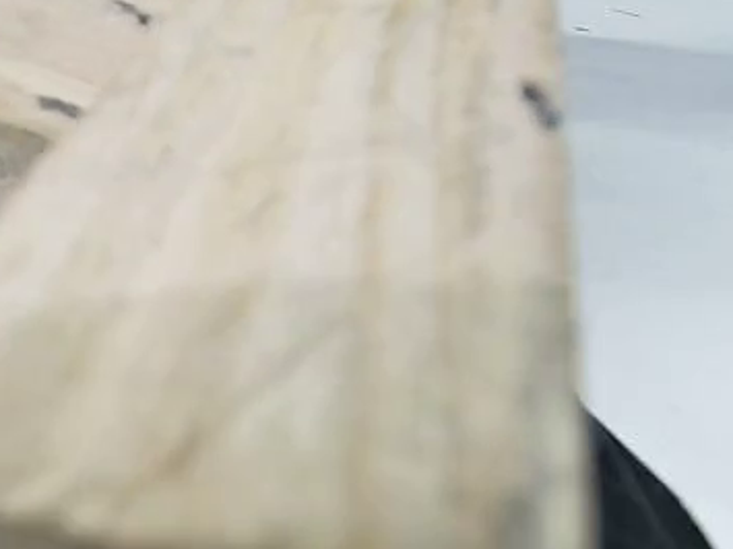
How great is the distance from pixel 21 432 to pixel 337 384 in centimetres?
2.4

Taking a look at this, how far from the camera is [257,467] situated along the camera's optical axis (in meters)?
0.046

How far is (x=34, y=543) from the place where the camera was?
4.2cm

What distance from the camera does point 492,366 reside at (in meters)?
0.056

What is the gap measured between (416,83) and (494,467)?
0.125 ft

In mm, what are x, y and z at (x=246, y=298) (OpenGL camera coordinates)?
(-10, -2, -53)

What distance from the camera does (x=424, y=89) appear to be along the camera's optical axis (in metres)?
0.065

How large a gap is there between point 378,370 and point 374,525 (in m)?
0.012

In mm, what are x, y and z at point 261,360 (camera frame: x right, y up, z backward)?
(-9, -7, -50)

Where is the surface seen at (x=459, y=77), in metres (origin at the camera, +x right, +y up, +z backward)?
(0.010, 0.021, -0.068)

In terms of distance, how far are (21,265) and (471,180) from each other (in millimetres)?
42

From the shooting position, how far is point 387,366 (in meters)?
0.053

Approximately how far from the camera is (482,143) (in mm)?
66

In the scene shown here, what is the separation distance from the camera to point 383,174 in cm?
6.1

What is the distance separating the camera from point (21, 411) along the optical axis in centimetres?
4.3

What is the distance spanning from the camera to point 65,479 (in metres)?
0.042
